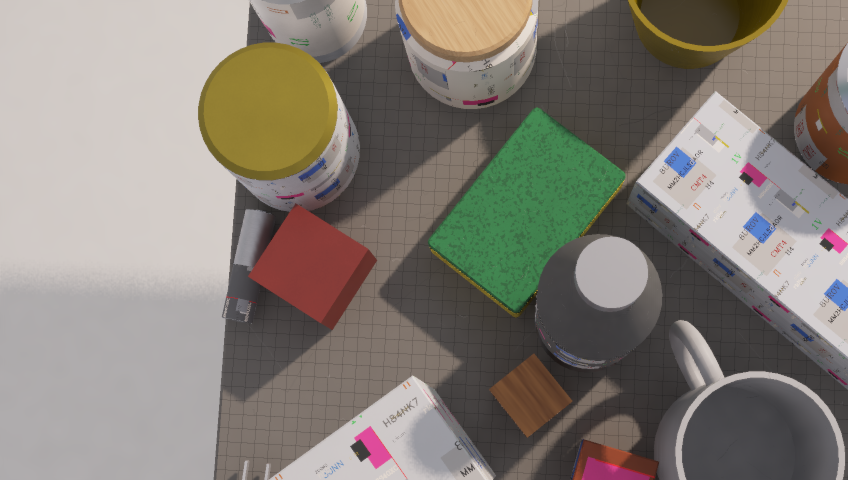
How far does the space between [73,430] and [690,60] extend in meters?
1.14

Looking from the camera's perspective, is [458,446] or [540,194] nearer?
[458,446]

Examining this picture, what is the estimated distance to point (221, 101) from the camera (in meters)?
0.73

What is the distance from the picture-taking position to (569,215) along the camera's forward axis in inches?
31.07

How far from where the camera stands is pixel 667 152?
751mm

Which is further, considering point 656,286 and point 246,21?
point 246,21

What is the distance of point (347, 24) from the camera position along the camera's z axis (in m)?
0.81

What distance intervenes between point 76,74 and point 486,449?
1.13 metres

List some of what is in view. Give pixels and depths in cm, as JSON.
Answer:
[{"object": "bottle", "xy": [596, 302], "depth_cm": 58.3}, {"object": "sponge", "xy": [525, 210], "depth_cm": 79.1}]

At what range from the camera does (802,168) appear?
29.33 inches

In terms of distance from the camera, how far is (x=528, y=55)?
784 mm

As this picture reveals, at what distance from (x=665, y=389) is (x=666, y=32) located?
0.21 m

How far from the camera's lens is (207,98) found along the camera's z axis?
2.404ft

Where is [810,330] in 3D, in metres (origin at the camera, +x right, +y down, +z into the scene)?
(0.204, 0.048, 0.738)

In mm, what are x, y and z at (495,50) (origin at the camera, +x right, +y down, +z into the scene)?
(37, -99, 730)

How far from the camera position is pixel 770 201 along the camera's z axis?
2.439ft

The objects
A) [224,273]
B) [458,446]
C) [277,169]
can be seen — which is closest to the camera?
[458,446]

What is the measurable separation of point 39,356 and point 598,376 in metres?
1.08
